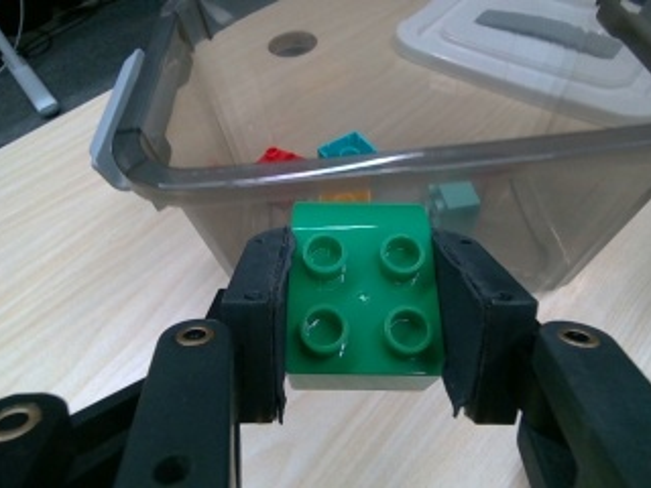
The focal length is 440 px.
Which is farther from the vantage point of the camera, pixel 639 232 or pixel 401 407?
pixel 639 232

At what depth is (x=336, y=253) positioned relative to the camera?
0.348 feet

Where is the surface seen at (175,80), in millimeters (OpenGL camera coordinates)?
(-72, 79, -211)

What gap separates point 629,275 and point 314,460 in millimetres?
207

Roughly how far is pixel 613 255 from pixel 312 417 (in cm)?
20.3

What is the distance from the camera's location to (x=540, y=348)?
7.0 cm

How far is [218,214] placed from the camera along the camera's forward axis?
174 millimetres

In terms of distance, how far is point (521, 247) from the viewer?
0.680 feet

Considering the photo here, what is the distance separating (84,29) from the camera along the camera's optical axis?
73.89 inches

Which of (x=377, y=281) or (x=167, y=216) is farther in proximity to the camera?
(x=167, y=216)

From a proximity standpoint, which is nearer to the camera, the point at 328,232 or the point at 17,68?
the point at 328,232

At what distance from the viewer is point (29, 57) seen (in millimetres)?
1764

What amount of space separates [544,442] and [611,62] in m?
0.240

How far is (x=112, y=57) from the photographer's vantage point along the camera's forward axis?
1.708 meters

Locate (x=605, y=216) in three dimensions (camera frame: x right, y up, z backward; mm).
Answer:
(120, 12, -190)

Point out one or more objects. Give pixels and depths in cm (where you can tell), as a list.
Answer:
- clear bin [420,161]
- green brick [363,295]: 9.8 cm

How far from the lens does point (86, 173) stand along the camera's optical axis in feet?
1.152

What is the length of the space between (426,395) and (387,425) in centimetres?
2.5
